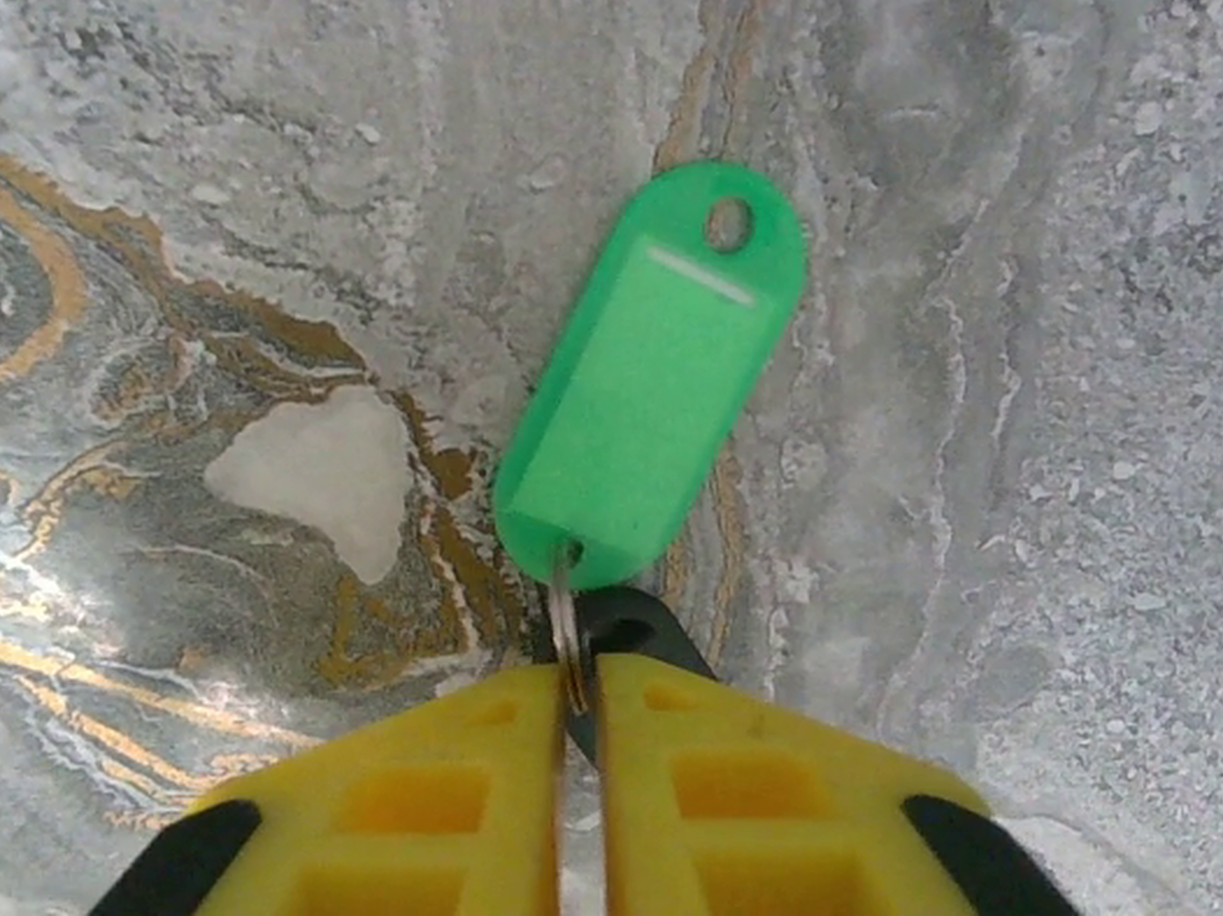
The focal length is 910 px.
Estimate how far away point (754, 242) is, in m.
0.096
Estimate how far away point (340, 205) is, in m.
0.085
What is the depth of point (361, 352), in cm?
9.0
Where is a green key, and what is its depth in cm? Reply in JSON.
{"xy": [691, 294], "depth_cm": 9.4}
